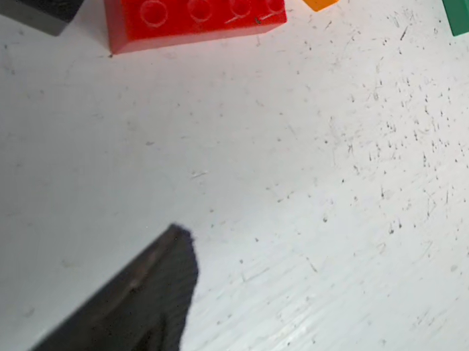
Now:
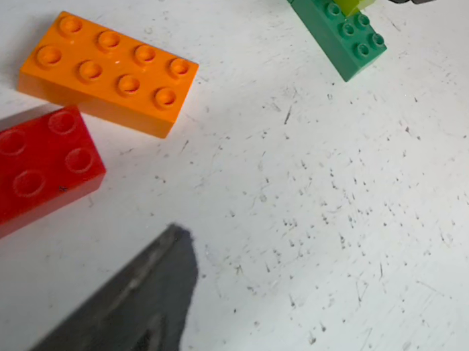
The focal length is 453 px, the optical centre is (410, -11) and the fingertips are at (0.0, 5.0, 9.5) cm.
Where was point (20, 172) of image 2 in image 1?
out of view
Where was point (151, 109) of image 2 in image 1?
out of view
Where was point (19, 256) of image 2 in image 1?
[206, 64]
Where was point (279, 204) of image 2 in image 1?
[386, 107]
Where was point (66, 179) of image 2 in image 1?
[263, 14]
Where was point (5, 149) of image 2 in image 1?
out of view
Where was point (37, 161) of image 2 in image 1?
out of view
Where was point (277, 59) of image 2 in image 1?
out of view
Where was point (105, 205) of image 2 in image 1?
[267, 49]
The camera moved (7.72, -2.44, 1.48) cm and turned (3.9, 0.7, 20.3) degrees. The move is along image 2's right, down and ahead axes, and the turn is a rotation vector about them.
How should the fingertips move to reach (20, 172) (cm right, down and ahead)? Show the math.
In image 1: out of view, so can't triangulate
Depth ≈ 16.8 cm
Right of the camera ≈ -14.5 cm
Down from the camera ≈ 6.4 cm
Offset = (right, down, depth) - fingertips = (-14.5, 6.4, 16.8) - (0.0, 5.0, 9.5) = (-14.5, 1.4, 7.3) cm
Between the fingers? no
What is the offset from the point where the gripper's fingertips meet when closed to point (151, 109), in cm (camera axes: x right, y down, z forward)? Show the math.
In image 1: out of view, so can't triangulate
Depth ≈ 20.6 cm
Right of the camera ≈ -11.8 cm
Down from the camera ≈ 5.1 cm
Offset = (right, down, depth) - fingertips = (-11.8, 5.1, 20.6) - (0.0, 5.0, 9.5) = (-11.8, 0.1, 11.1) cm
Between the fingers? no
